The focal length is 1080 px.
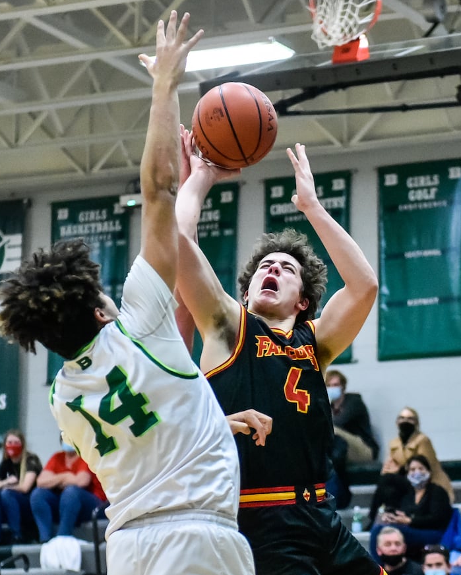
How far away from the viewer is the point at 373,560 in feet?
14.4

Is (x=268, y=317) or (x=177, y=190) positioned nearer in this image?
(x=177, y=190)

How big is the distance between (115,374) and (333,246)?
1504mm

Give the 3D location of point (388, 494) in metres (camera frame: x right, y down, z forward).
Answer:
(1.56, 2.05, 10.68)

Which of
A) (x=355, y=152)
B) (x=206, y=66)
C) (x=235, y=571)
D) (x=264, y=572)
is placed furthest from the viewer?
(x=355, y=152)

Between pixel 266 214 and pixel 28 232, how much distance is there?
3679 millimetres

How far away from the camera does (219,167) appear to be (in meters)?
4.55

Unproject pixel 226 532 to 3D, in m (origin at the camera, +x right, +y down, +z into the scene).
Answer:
(-0.01, 0.76, 3.35)

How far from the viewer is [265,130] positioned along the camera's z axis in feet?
15.6

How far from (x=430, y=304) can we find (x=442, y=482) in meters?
3.18

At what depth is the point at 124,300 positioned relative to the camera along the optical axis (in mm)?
3486

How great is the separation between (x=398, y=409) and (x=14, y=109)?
20.2 ft

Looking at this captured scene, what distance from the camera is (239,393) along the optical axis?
4.27 m

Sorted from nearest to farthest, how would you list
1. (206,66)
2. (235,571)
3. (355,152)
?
(235,571) < (206,66) < (355,152)

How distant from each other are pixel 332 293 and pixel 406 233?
1.20 meters

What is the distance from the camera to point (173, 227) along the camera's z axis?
11.4 ft

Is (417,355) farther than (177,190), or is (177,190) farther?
(417,355)

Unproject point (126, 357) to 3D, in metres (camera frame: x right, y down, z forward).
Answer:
(-0.32, 0.22, 3.38)

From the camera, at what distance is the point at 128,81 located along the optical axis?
47.1 ft

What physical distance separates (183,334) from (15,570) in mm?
8045

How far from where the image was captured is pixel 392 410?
44.2 feet

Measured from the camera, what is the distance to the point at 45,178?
51.6ft

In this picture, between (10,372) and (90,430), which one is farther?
(10,372)
